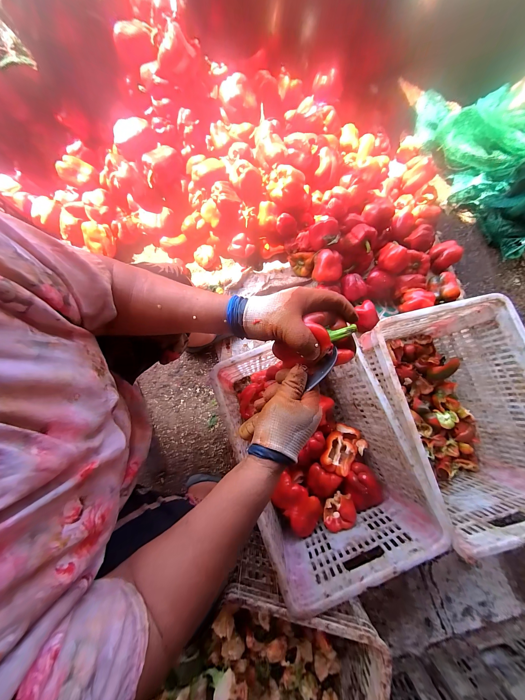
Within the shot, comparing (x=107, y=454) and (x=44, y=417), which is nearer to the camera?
(x=44, y=417)

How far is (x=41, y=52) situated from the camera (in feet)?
2.21

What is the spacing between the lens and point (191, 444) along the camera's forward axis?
0.76 meters

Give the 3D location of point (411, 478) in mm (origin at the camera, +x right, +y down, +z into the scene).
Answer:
(322, 277, 498)

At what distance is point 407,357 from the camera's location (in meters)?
0.79

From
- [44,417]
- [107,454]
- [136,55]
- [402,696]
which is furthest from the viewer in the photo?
[136,55]

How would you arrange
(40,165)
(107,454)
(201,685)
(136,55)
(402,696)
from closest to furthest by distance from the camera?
(107,454), (201,685), (402,696), (136,55), (40,165)

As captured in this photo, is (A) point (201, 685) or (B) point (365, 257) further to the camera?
(B) point (365, 257)

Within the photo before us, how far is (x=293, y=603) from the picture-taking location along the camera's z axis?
1.424 feet

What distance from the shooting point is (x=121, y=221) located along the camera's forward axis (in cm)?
83.8

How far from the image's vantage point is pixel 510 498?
0.57m

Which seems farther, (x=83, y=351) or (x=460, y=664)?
(x=460, y=664)

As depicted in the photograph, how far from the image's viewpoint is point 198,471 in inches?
28.94

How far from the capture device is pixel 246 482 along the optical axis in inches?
10.23

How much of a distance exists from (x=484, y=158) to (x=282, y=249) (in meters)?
0.84

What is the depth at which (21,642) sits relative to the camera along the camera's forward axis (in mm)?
140

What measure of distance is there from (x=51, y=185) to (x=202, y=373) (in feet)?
3.12

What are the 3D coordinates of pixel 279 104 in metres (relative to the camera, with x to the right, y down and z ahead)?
(0.060, -0.889, 0.836)

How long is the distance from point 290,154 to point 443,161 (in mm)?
715

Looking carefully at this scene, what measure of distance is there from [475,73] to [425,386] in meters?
1.38

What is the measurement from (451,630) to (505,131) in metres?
1.62

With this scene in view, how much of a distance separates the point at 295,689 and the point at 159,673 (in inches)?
20.71

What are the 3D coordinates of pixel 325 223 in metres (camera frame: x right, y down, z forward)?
(0.206, -0.412, 0.751)
